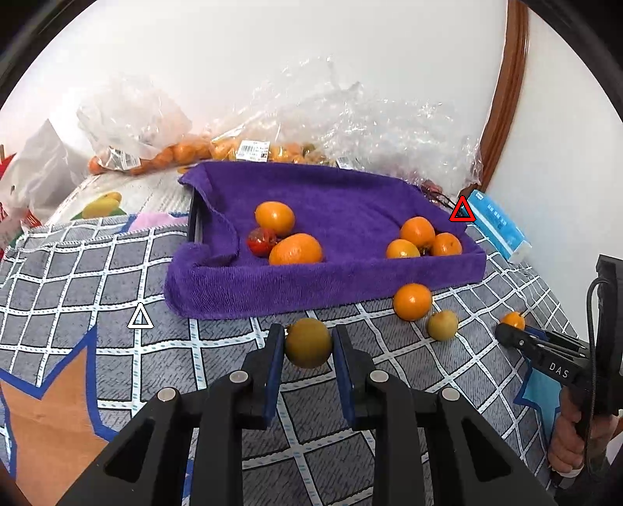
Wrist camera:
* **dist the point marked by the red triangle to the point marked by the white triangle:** 55.0 centimetres
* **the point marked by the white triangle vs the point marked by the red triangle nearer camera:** the point marked by the white triangle
